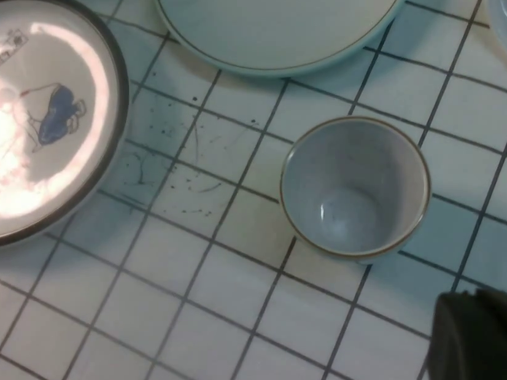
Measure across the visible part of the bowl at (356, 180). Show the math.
Physical size ≈ 7.3 cm
Edges: (284, 164), (425, 211)
Size in the image = sqrt((425 - 284)^2 + (211 - 164)^2) = 149 px
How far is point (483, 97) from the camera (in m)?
0.352
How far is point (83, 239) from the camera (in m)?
0.366
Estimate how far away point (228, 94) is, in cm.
38.1
